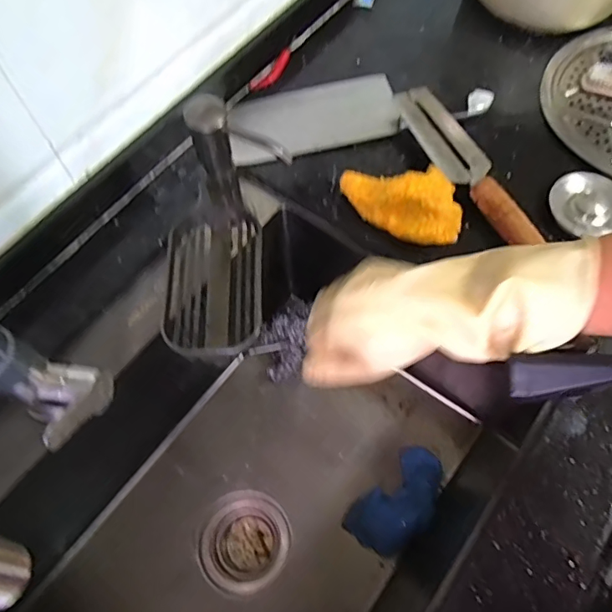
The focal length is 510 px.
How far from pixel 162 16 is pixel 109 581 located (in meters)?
0.65

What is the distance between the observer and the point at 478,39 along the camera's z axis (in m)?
0.70

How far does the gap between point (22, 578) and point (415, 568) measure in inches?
20.66

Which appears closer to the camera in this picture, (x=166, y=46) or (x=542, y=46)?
(x=166, y=46)

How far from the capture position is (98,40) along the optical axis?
46.0 centimetres

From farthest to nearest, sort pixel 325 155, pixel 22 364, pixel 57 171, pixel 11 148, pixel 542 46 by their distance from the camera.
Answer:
1. pixel 542 46
2. pixel 325 155
3. pixel 57 171
4. pixel 11 148
5. pixel 22 364

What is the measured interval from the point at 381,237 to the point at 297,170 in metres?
0.13

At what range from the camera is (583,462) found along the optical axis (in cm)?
44.2

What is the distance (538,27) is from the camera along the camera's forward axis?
0.68 meters

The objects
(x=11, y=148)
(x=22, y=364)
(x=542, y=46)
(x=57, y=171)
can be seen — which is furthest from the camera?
(x=542, y=46)

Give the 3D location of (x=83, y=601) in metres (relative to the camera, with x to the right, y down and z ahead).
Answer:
(-0.261, 0.346, 0.595)

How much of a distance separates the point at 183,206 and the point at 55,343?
220 millimetres

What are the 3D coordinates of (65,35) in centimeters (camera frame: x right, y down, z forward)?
(-20.6, -23.2, 43.5)

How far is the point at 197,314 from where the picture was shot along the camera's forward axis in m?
0.48

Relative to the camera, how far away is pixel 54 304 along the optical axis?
534 millimetres

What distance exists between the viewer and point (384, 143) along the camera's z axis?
61.4 centimetres

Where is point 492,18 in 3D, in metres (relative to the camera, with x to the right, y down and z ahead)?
(0.256, -0.394, 0.698)

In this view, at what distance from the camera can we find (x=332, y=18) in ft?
2.38

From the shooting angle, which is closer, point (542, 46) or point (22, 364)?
point (22, 364)

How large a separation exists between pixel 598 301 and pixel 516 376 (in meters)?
0.07

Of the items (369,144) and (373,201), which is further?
(369,144)

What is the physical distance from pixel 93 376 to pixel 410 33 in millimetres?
607

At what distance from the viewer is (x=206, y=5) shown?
55.0 centimetres
